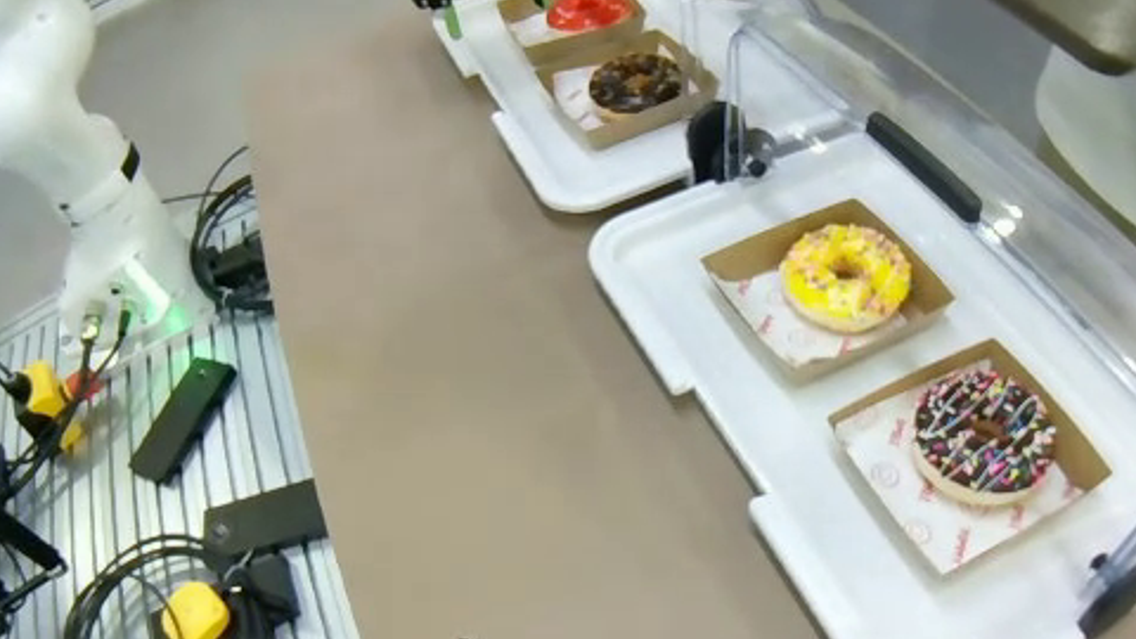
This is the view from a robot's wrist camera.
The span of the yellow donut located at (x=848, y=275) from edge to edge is 92 mm.
